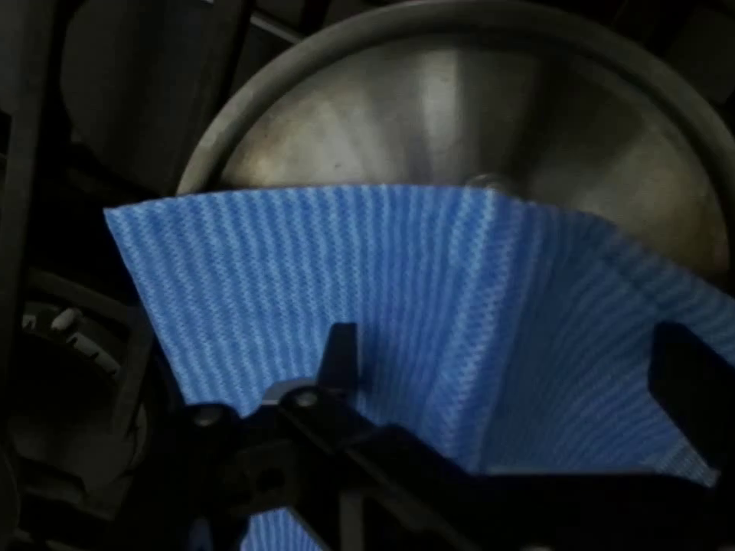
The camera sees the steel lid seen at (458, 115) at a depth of 15.7 centimetres.
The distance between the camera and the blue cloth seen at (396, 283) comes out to 14.8 centimetres.
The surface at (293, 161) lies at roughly 16.9 centimetres from the camera.
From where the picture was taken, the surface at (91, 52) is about 19.9 centimetres away.
